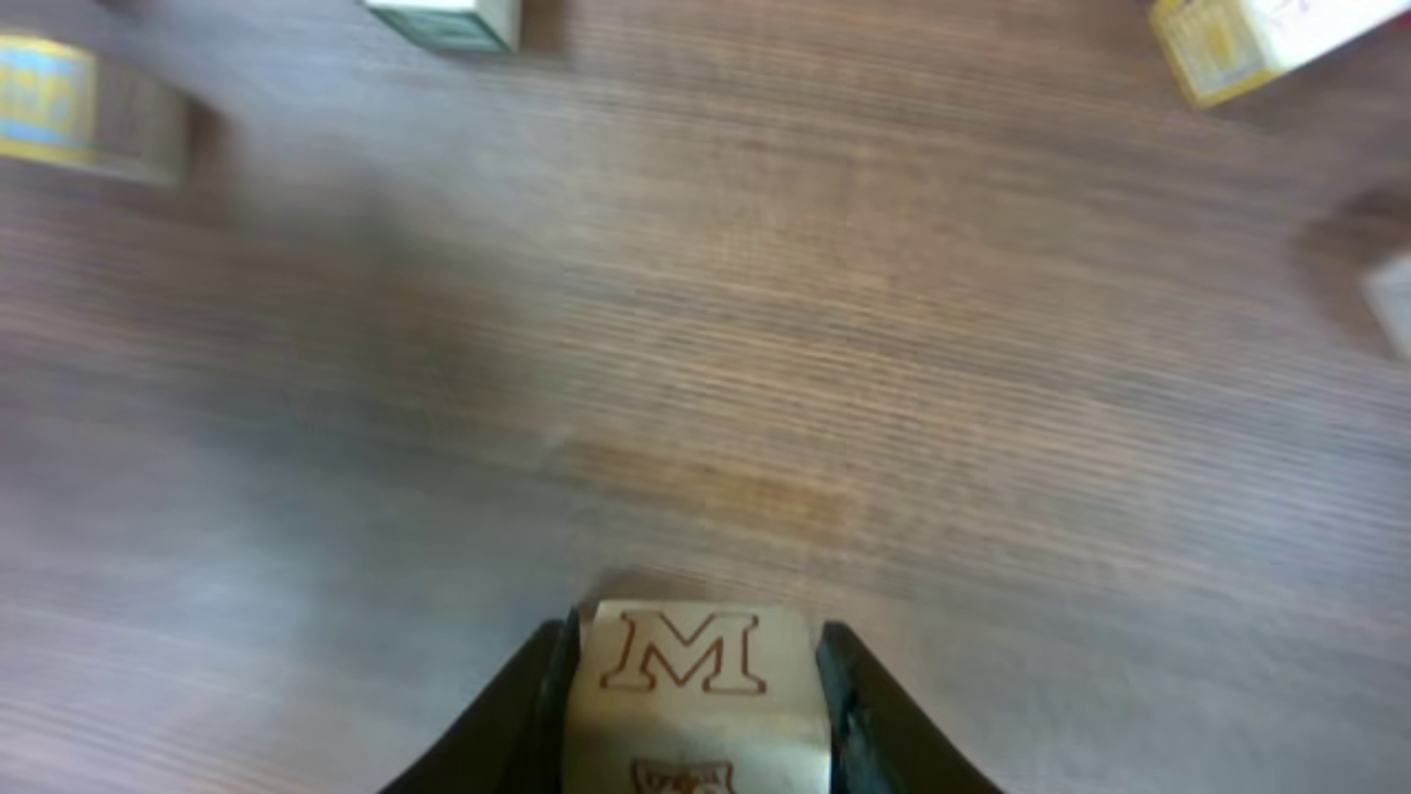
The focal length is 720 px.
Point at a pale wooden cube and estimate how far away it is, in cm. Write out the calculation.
Position in the image: (697, 709)
Opposite edges: (569, 696), (823, 696)
Size in pixels = 823 - 569 = 254 px
Physical size ≈ 2.9 cm
Depth = focal length · physical size / size in pixels = 720 · 2.9 / 254 = 8.2 cm
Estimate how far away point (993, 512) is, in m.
0.202
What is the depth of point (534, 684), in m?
0.074
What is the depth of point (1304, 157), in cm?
18.3
